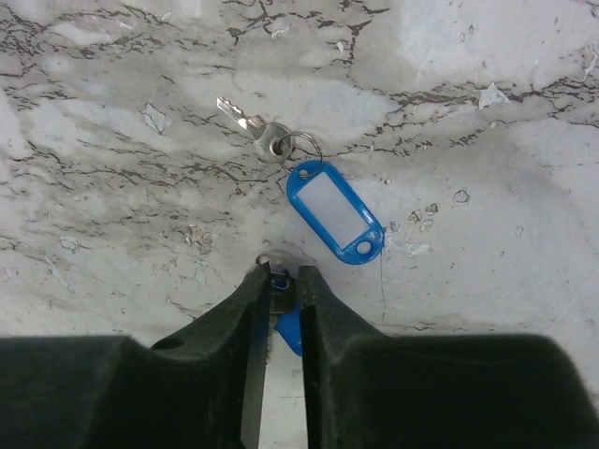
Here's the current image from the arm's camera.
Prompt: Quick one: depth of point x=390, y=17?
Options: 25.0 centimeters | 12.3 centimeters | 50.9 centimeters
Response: 12.3 centimeters

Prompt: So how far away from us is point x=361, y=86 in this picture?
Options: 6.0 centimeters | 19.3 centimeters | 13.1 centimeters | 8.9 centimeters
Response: 13.1 centimeters

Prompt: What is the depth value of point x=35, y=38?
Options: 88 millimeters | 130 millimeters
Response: 130 millimeters

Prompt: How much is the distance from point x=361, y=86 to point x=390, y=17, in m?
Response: 0.024 meters

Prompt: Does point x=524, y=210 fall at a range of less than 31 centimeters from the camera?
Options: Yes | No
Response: Yes

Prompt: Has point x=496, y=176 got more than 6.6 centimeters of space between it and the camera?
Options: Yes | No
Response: Yes

